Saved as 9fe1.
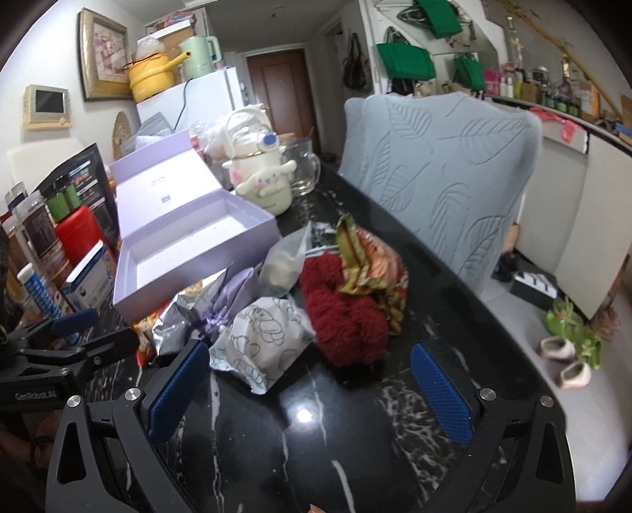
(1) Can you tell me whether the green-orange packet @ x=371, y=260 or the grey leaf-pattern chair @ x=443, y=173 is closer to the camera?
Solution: the green-orange packet
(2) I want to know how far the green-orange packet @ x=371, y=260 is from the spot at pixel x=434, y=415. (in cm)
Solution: 13.0 cm
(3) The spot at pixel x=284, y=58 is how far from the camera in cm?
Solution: 292.1 cm
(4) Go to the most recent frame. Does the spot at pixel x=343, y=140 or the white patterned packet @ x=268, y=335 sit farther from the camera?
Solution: the spot at pixel x=343, y=140
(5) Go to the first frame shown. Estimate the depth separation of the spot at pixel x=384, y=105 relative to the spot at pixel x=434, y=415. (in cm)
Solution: 34.3 cm
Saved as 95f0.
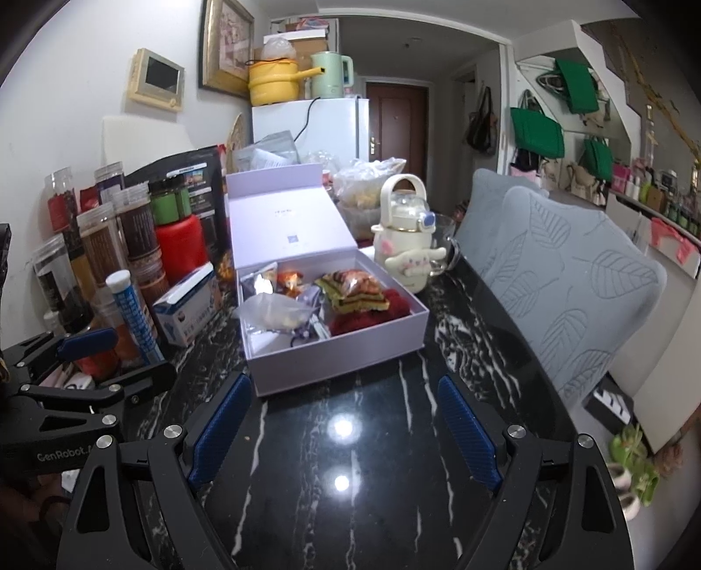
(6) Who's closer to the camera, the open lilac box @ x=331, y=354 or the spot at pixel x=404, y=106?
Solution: the open lilac box @ x=331, y=354
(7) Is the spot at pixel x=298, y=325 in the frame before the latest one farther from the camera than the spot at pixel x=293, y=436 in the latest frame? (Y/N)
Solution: N
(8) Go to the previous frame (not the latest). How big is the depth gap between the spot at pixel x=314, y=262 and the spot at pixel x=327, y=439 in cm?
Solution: 7.7 cm
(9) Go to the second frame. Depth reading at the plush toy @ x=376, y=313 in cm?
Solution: 32.7 cm
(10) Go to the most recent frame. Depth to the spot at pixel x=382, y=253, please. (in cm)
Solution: 41.7 cm
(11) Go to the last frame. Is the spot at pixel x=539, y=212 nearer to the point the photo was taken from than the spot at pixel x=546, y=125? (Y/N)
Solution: Y
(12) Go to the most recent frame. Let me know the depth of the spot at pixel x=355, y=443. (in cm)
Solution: 23.7 cm
